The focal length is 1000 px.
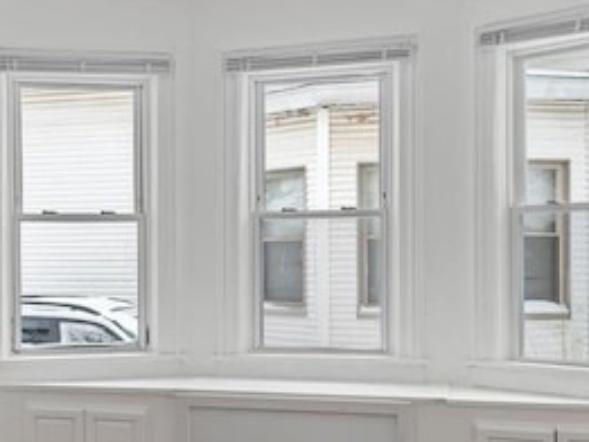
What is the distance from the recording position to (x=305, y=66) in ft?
17.7

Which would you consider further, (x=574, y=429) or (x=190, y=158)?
(x=190, y=158)

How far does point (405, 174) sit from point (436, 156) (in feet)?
0.60

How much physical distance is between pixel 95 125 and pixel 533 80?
229 centimetres

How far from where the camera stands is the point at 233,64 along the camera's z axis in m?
5.44

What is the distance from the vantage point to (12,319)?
5289mm

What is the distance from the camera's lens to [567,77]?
4966 millimetres

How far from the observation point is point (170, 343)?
17.8 feet

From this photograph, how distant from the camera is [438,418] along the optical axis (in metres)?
4.75

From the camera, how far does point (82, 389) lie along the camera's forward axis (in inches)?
199

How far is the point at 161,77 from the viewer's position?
546 centimetres

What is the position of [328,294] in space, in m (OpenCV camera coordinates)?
(0.17, 0.39, 5.39)

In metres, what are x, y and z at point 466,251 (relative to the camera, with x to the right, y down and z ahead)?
(0.84, 0.15, 5.12)

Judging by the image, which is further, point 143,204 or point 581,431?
point 143,204

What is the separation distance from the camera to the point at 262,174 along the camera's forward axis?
18.0 ft

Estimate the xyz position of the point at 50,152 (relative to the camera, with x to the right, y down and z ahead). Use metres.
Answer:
(-1.34, -0.38, 5.41)

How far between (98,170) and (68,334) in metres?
0.92

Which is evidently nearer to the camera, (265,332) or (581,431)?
(581,431)

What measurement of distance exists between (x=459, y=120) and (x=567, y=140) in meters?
0.52

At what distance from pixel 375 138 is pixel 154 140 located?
1.19 metres

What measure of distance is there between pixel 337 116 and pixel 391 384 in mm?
1446
